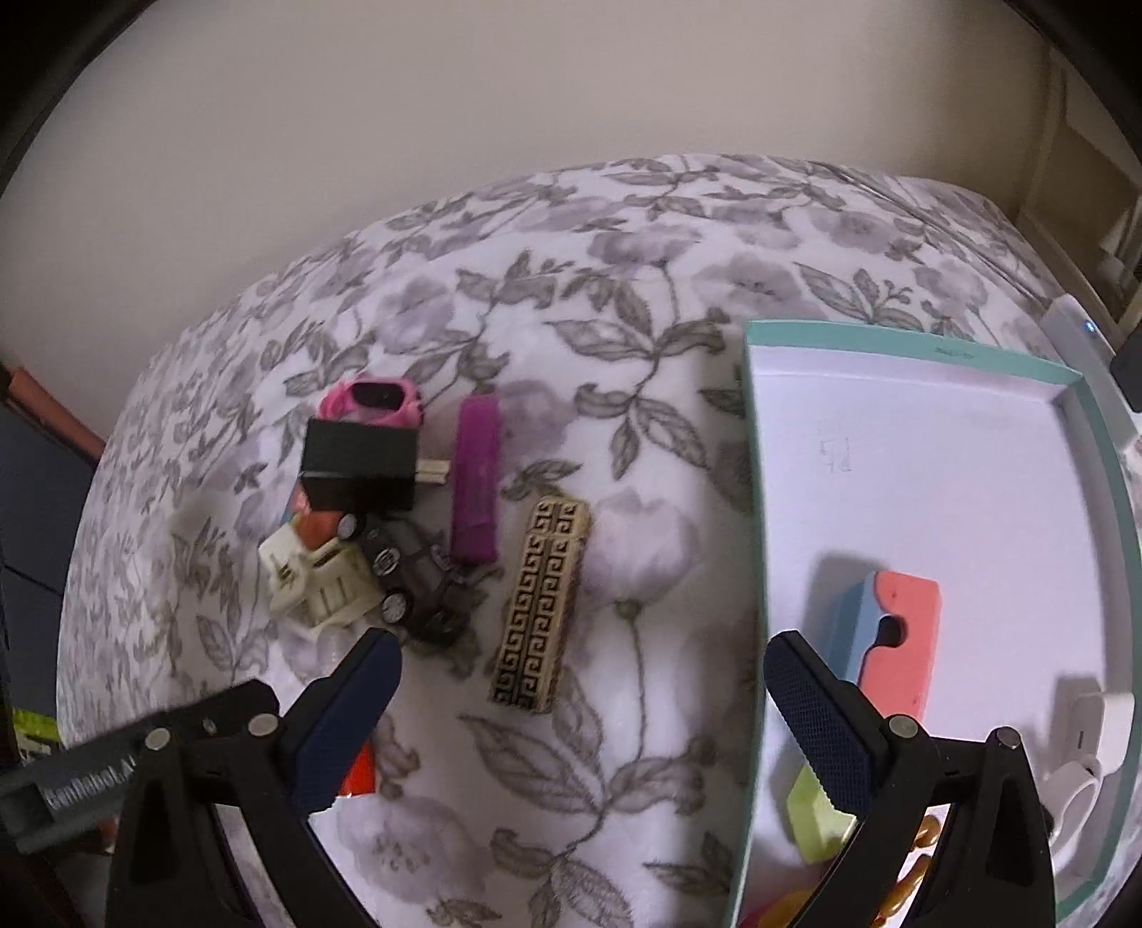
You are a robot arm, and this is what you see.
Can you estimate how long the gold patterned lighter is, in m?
0.078 m
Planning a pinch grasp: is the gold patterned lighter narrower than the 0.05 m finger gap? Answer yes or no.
yes
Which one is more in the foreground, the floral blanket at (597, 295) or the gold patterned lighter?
the gold patterned lighter
